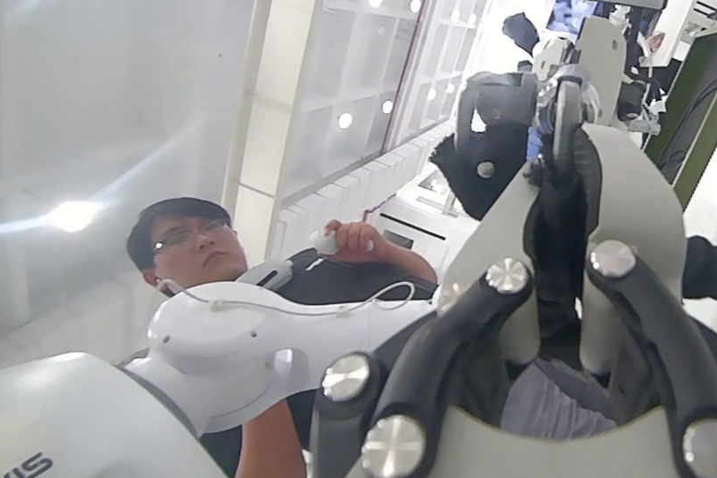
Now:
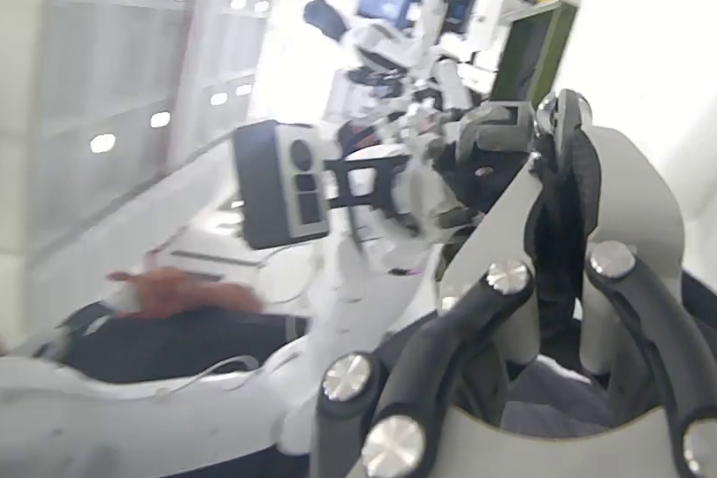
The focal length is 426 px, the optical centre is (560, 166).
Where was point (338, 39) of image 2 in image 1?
[529, 50]
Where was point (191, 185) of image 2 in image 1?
[401, 162]
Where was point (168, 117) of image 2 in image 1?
[392, 105]
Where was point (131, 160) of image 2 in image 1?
[362, 136]
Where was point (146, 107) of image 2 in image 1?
[379, 95]
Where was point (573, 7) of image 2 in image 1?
out of view
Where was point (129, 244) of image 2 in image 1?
[352, 202]
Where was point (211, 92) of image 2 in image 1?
[427, 88]
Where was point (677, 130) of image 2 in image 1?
out of view
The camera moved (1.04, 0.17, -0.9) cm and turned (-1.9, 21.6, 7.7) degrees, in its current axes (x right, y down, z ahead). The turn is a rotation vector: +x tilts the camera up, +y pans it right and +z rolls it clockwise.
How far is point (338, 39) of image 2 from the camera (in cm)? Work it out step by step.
Match in image 1: (529, 50)
Lens distortion: small
Without the rotation = (529, 50) rotated by (1.9, -21.6, -7.7) degrees = (334, 38)
Disparity in x = 334 - 338 = -4 px, too small to triangulate
Depth by eye ~ 247.8 cm
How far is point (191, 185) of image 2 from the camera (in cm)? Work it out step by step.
Match in image 1: (401, 162)
Lens distortion: too large to triangulate
Depth by eye ~ 461.2 cm
